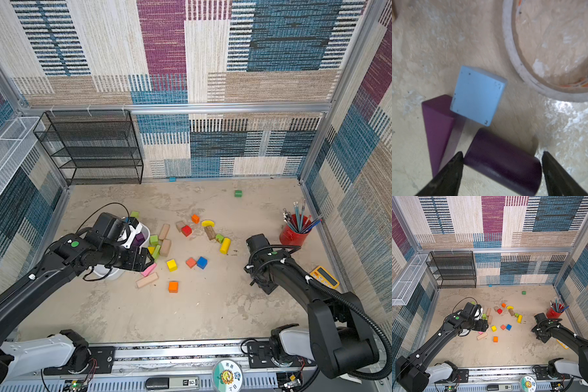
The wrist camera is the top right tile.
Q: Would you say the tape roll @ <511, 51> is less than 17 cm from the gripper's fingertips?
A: yes
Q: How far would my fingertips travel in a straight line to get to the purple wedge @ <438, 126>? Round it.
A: 6 cm
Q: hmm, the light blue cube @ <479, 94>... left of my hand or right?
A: left
